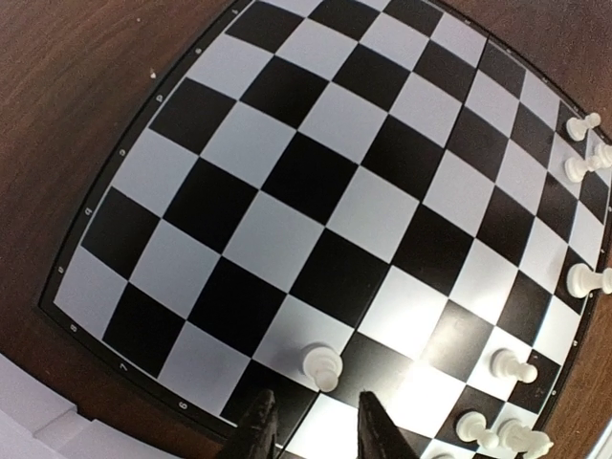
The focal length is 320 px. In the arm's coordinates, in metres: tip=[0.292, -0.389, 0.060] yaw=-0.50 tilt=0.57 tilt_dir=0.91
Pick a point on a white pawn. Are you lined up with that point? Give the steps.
White pawn: pixel (507, 365)
Going straight down, the gripper lands at: (310, 377)
Gap right in the picture ≈ 0.095 m
Gap up in the picture ≈ -0.003 m
Picture right, in the arm's axes = (cos(yaw), sin(yaw)) = (cos(-0.50), sin(-0.50)) = (0.878, -0.479)
Picture up, in the arm's axes = (-sin(yaw), cos(yaw)) = (0.479, 0.878)
Move = gap right × picture right + gap up × picture up = 0.095 × (0.878, -0.479) + (-0.003) × (0.479, 0.878) = (0.082, -0.048) m
Goal = tip + move = (0.292, -0.389) + (0.082, -0.048) = (0.374, -0.437) m
Length of the move = √(0.082² + (-0.048)²) = 0.095 m
Lined up (within 0.02 m)? 0.095 ≥ 0.02, so no
